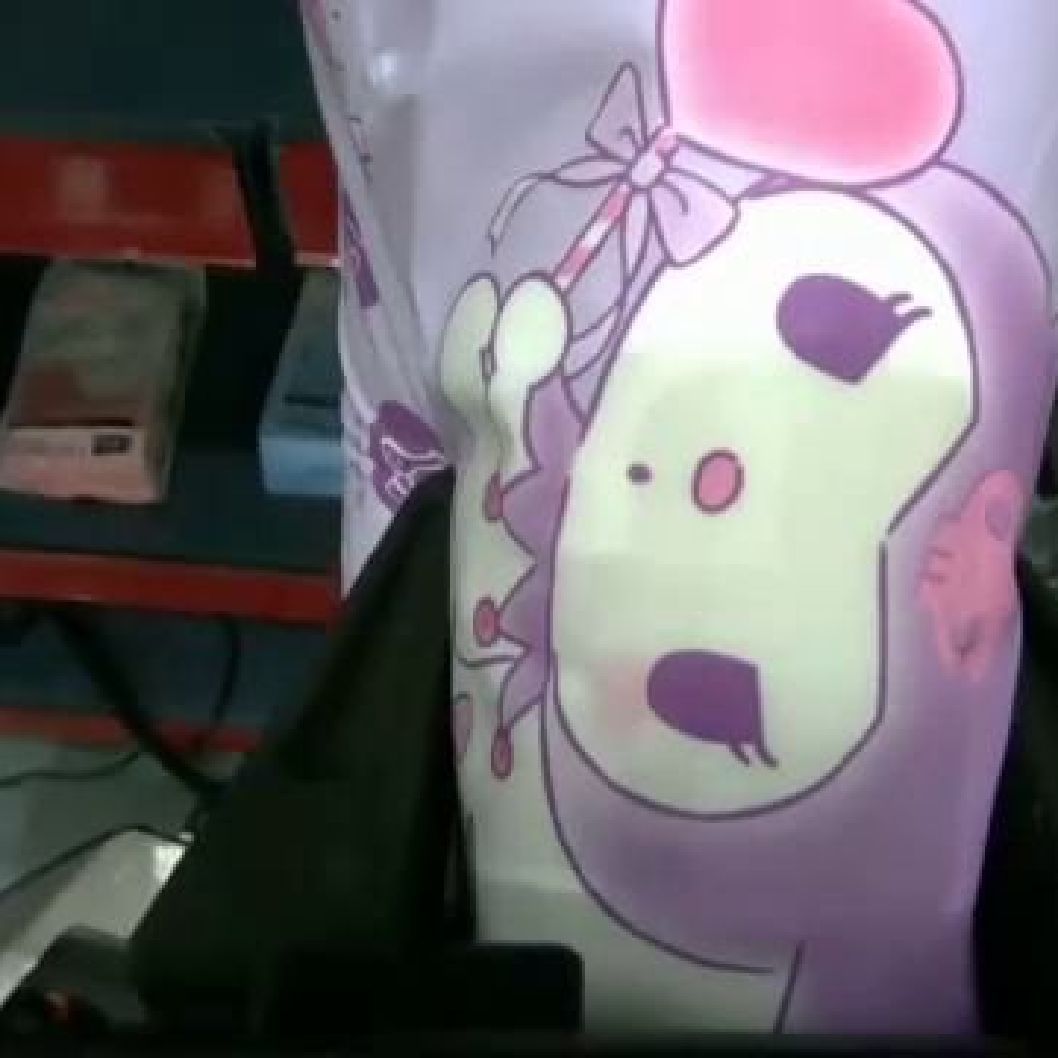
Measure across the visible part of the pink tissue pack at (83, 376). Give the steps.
True size: about 12.3 cm
Edge pixels: (18, 363), (180, 396)
Size in pixels = sqrt((180 - 18)^2 + (396 - 363)^2) = 165 px
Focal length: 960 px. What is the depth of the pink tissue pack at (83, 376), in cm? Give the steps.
Depth = focal length * true size / size in pixels = 960 * 12.3 / 165 = 71.6 cm
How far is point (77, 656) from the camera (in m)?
1.062
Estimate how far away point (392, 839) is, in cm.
7.6
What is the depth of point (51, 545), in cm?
71.4
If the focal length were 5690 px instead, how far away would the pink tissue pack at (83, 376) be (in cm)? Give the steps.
Depth = focal length * true size / size in pixels = 5690 * 12.3 / 165 = 424.2 cm
